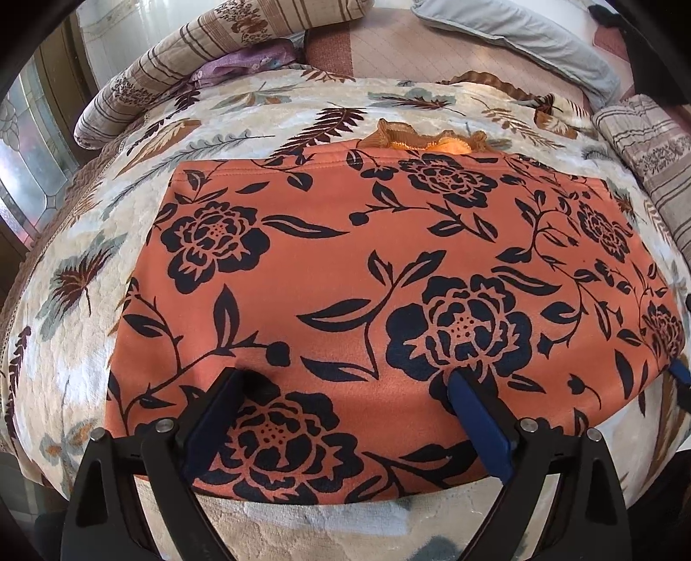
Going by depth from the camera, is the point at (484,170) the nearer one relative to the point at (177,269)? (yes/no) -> No
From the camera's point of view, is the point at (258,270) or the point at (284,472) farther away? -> point at (258,270)
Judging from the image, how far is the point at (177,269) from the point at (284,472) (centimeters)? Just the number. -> 12.6
